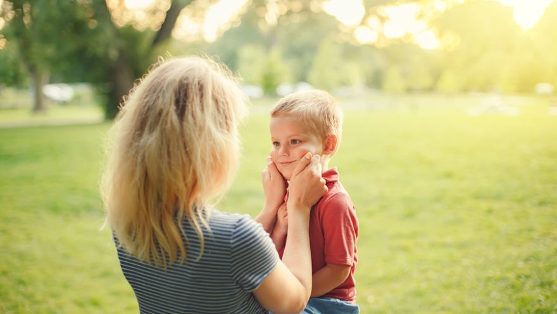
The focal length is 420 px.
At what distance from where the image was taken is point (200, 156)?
1420 mm

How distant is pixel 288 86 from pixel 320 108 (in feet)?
135

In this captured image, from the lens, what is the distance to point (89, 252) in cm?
541

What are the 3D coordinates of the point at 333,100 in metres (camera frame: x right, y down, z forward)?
(0.28, -0.29, 2.16)

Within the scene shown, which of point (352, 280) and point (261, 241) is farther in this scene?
point (352, 280)

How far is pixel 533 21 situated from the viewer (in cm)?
1067

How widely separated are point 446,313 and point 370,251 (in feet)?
5.08

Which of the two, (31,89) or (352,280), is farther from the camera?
(31,89)

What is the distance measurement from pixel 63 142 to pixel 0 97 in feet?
27.6

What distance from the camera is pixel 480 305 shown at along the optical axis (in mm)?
3730

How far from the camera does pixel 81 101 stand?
39.2 meters

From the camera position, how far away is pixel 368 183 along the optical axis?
8.46 m

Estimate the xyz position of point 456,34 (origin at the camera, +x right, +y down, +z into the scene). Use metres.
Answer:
(12.60, -8.67, 29.86)

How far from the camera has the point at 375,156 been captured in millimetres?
11117

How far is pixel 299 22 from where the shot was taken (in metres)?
38.5

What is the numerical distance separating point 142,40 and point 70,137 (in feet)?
23.5

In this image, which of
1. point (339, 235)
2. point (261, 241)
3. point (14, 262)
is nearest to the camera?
point (261, 241)

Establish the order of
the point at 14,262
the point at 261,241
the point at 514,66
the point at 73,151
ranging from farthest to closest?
the point at 514,66 > the point at 73,151 > the point at 14,262 > the point at 261,241

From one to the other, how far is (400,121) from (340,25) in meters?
29.3

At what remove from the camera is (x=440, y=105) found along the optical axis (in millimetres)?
31609

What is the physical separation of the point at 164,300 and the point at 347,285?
84 centimetres

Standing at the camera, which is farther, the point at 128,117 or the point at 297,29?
the point at 297,29

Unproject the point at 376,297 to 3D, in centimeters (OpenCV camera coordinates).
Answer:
(95, 136, 406)
